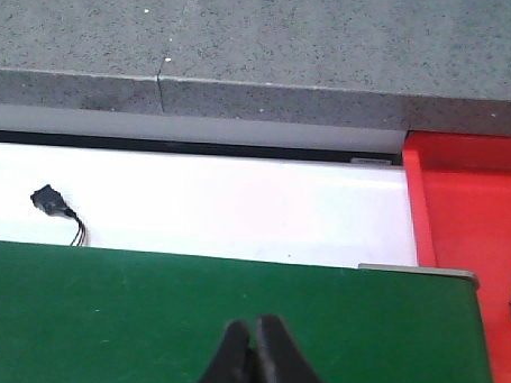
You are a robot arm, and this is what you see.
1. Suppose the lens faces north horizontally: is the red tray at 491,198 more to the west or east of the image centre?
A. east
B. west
A
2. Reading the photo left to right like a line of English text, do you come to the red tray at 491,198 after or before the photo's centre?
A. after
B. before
A
